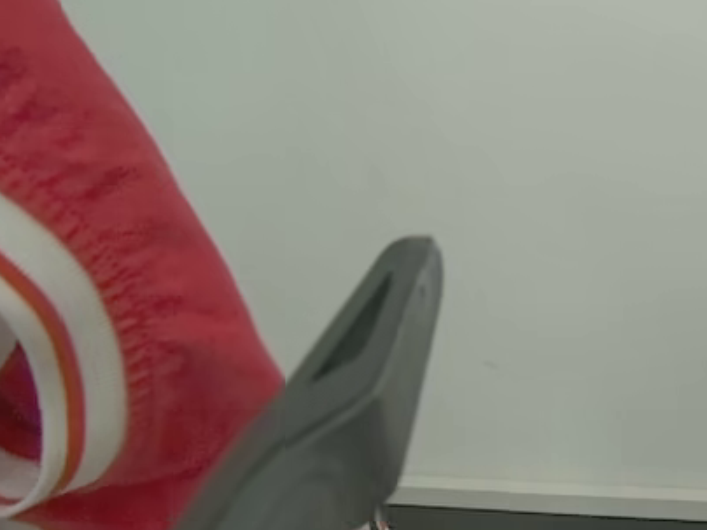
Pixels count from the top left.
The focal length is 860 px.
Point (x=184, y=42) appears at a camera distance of 742 mm.
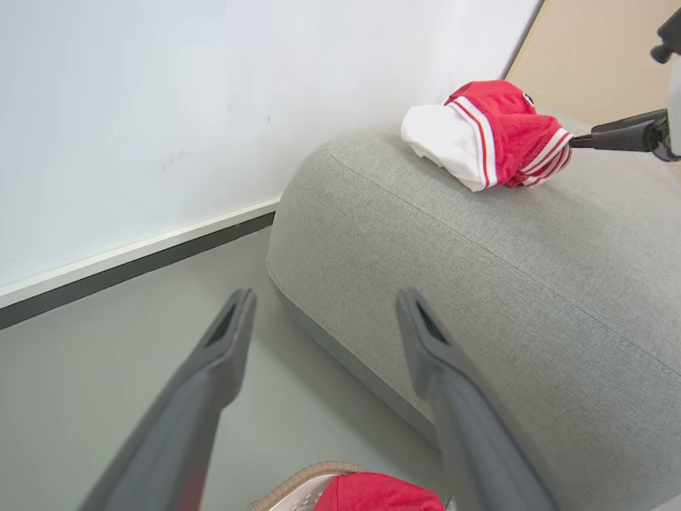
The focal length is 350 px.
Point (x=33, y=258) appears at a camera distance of 439 mm.
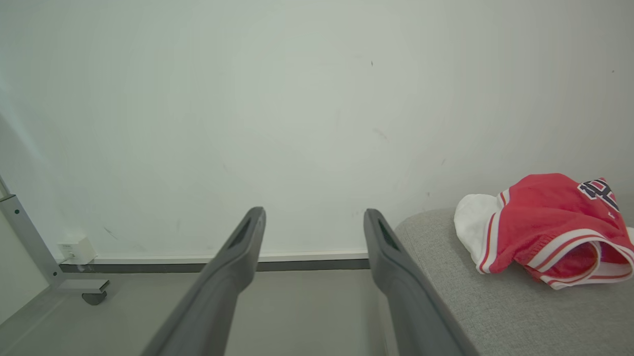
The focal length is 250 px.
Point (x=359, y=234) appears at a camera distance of 742 mm.
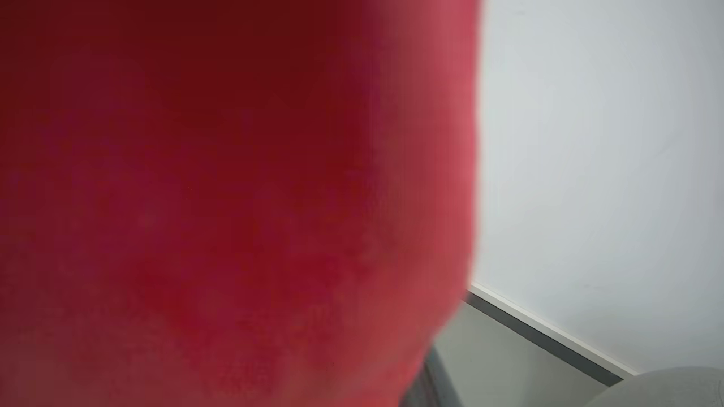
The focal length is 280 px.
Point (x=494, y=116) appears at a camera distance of 506 mm.
